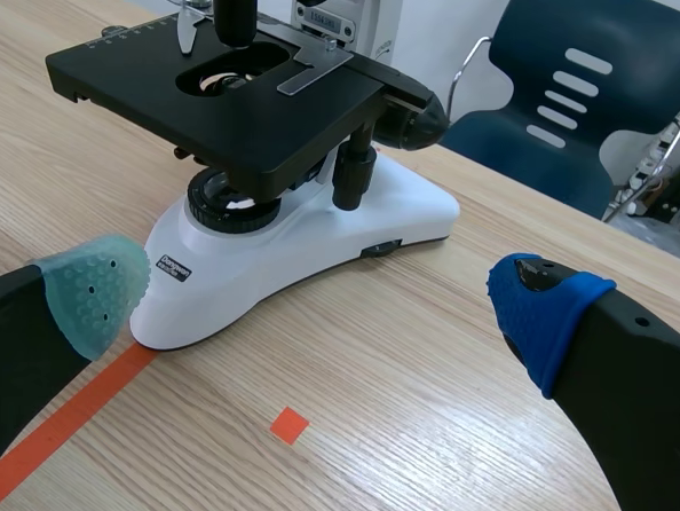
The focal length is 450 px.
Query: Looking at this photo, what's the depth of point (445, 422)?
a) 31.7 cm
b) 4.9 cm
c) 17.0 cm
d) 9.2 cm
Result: a)
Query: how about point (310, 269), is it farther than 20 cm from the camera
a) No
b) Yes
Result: b)
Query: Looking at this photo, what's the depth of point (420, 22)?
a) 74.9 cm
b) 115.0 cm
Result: b)
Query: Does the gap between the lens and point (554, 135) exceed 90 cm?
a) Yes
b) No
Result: a)
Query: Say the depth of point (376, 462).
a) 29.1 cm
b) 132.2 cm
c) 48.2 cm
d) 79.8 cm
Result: a)
